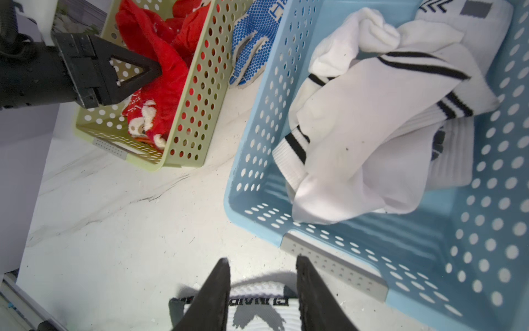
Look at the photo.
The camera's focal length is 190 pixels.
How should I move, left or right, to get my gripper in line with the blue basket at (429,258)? Right
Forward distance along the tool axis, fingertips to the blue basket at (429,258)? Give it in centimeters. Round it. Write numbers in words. Six centimetres
